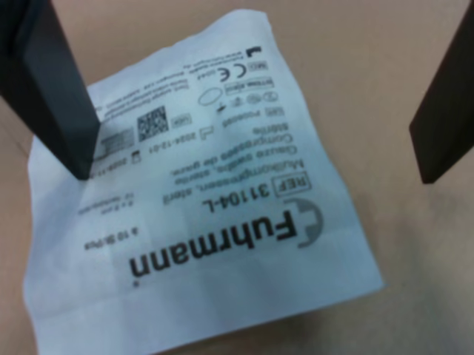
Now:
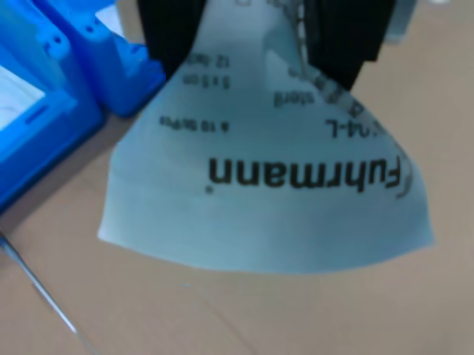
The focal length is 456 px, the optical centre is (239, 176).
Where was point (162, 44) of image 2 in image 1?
moved
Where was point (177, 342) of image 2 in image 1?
out of view
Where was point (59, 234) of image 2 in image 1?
out of view
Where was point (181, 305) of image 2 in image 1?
out of view
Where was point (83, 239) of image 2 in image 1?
out of view
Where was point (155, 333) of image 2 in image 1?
out of view
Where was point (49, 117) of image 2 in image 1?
out of view
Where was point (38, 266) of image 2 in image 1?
out of view
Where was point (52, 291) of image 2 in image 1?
out of view
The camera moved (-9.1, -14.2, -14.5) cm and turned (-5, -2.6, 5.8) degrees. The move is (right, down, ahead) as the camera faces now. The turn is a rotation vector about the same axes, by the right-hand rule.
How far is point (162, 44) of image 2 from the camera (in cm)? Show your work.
Same point in image 1: it moved, so can't triangulate
Depth ≈ 9.8 cm
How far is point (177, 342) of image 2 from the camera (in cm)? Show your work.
Same point in image 1: out of view, so can't triangulate
Depth ≈ 31.1 cm
